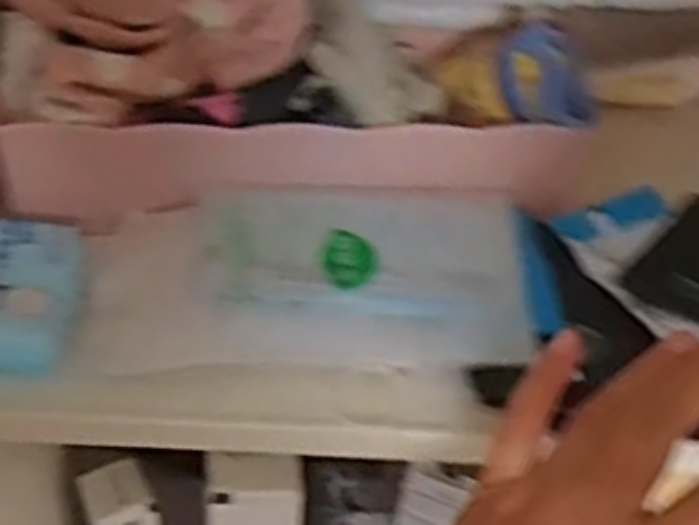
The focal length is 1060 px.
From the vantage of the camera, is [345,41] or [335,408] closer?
[335,408]

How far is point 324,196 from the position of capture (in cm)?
46.8

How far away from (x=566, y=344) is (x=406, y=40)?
200 millimetres

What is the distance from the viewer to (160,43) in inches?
17.67

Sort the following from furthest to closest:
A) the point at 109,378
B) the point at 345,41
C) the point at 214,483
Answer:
the point at 214,483
the point at 345,41
the point at 109,378

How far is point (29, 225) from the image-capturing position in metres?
0.473

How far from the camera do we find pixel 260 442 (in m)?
0.437

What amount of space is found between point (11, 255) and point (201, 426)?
4.60 inches

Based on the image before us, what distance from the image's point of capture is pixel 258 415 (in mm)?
433

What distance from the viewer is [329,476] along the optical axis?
719 millimetres

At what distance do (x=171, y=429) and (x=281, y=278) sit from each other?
77 mm

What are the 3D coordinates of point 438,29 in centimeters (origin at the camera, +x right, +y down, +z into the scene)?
(4.3, -11.4, 52.1)

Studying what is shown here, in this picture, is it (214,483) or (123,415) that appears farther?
(214,483)

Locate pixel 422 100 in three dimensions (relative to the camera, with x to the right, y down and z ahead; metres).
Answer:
(0.032, -0.072, 0.474)

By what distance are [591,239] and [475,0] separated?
0.128 meters

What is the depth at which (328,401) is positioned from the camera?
0.434 meters

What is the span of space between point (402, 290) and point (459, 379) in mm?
44

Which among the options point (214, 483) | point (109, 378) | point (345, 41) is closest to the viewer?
point (109, 378)

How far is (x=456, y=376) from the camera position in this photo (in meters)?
0.435

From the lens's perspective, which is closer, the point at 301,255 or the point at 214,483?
the point at 301,255

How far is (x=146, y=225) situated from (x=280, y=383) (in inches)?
4.08

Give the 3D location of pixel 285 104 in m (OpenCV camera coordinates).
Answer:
(-0.029, -0.072, 0.480)

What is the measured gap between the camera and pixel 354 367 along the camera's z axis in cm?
43.5
